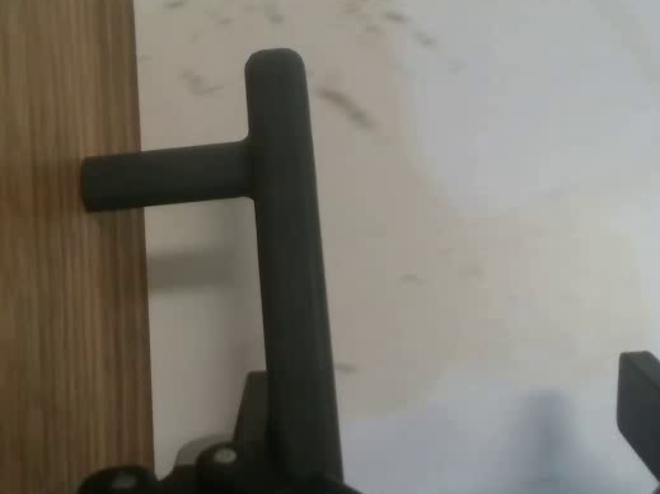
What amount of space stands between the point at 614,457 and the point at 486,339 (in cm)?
4.9

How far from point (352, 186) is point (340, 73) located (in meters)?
0.039

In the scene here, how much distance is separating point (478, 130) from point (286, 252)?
0.112 metres

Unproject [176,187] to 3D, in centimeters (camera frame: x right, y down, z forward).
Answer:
(-3.5, -1.4, 17.6)

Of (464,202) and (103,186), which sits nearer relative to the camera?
(103,186)

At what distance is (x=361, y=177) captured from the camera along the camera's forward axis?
249mm

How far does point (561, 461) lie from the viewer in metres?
0.227

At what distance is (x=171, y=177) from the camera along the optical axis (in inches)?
6.90

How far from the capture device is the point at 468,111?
251mm

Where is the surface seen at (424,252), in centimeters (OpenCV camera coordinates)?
(3.0, 0.2, 24.2)

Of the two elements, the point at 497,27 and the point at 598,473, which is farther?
the point at 497,27

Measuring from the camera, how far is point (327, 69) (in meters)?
0.257

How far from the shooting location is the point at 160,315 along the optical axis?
243mm

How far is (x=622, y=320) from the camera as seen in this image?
23.4cm

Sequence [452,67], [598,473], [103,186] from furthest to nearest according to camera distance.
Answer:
[452,67]
[598,473]
[103,186]

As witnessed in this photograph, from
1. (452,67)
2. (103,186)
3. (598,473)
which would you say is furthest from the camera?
(452,67)

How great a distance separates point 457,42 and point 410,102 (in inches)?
1.00

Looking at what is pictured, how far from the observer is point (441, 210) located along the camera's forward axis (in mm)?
245

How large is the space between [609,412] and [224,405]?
11.5cm

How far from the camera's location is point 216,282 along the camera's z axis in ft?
0.802

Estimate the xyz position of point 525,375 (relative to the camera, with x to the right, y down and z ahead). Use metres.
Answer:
(0.059, 0.039, 0.233)
